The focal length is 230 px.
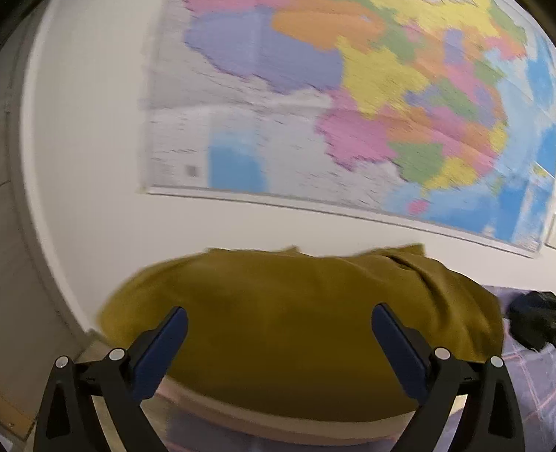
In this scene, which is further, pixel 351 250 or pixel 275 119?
pixel 351 250

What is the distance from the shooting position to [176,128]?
1.125ft

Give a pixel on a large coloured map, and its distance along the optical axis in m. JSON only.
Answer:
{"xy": [352, 99], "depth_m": 0.271}

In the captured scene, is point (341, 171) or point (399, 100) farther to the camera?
point (341, 171)

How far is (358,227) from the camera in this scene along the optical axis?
0.382 m

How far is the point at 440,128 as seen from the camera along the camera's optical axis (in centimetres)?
25.7

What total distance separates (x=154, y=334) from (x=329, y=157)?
1.053 ft

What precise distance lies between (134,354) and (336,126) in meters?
0.332

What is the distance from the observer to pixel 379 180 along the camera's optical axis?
0.332 meters

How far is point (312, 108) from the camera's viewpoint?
28.9 centimetres

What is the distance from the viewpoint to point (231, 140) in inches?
13.49

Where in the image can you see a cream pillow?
(278,426)

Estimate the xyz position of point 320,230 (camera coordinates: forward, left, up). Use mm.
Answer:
(400, -76, -7)

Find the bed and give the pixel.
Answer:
[529, 376]

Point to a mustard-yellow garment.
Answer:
[296, 321]

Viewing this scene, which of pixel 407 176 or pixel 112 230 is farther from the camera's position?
pixel 112 230

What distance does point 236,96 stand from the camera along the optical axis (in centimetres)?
29.8

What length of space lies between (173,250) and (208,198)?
162mm

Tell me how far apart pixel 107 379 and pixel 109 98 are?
1.715ft

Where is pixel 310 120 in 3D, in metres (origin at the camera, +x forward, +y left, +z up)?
(0.301, -0.046, 0.152)

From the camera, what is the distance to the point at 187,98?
0.309 m
